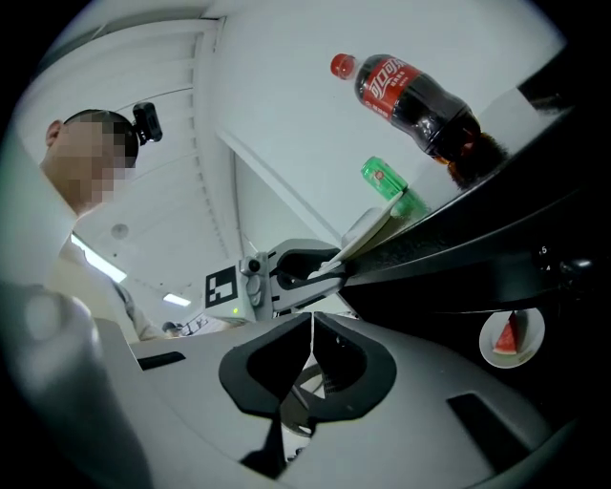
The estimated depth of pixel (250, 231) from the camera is 214.3 centimeters.
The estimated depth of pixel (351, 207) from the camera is 56.8 centimeters.
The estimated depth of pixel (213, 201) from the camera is 185.4 centimeters.
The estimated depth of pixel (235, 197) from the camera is 190.0 centimeters.
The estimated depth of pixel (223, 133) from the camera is 89.0 centimeters.
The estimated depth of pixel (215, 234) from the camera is 252.7 centimeters.
